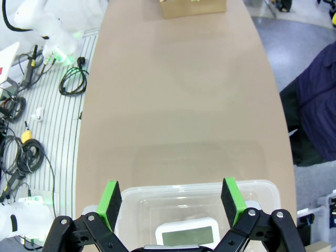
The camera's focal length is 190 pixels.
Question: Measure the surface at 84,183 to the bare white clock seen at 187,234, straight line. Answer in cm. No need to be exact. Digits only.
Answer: 31

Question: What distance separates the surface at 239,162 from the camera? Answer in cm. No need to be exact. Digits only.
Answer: 45

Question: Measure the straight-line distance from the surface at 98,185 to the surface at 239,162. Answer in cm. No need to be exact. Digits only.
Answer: 37

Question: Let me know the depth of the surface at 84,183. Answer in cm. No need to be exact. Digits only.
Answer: 49

